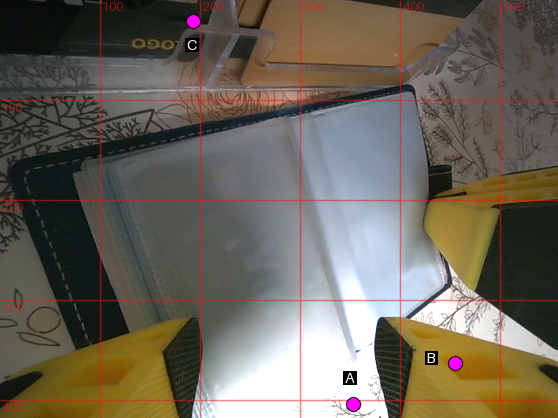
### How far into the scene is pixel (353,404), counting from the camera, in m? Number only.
0.144

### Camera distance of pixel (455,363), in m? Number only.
0.070

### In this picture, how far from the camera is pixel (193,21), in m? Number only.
0.092

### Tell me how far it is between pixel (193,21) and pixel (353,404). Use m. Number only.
0.155

